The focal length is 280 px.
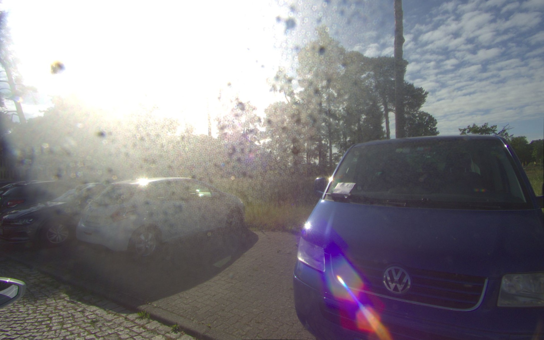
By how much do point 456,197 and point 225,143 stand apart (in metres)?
63.5

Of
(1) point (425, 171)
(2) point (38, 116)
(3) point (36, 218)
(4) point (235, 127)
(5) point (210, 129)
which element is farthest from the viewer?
(4) point (235, 127)

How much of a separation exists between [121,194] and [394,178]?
15.6ft

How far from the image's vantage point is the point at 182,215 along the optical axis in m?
5.86

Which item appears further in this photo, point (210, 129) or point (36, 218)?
point (210, 129)

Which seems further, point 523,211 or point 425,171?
point 425,171

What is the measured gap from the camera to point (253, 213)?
839 cm

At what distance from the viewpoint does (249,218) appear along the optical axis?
26.7 ft

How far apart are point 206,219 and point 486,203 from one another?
5400 mm

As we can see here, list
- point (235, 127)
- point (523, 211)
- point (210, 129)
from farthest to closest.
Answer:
point (235, 127) → point (210, 129) → point (523, 211)

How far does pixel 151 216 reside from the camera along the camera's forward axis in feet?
17.3

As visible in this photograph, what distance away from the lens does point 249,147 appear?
2420 inches

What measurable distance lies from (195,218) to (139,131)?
32439mm

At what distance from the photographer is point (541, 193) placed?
7.09ft

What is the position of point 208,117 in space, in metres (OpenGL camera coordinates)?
(-7.56, 6.59, -32.83)

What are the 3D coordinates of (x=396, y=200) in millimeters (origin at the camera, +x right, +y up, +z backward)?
(1049, -207, -2341)

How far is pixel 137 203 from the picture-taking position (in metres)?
5.16

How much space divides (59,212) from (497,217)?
26.0 feet

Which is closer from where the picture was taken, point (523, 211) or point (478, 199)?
point (523, 211)

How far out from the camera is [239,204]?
292 inches

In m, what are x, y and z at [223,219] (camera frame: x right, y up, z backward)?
(-1.22, -1.05, -6.91)

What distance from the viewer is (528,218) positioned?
74.7 inches

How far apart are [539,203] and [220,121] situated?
63.7 m
